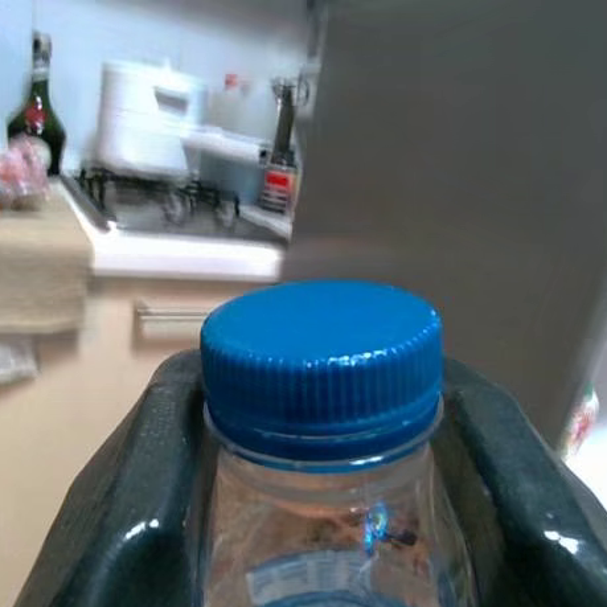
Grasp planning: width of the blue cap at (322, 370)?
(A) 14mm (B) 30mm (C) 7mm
(B)
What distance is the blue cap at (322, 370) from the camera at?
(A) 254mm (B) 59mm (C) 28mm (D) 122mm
(B)
